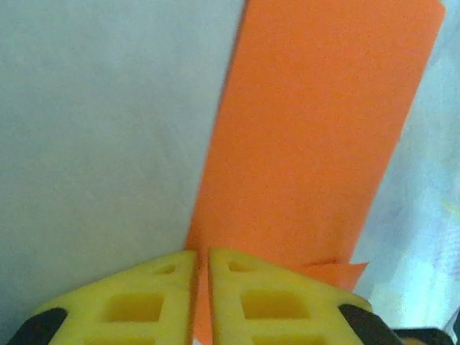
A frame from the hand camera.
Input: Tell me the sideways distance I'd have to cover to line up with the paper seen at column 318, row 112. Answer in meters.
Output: right by 0.036
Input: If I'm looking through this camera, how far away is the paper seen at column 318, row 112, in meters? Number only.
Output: 0.113
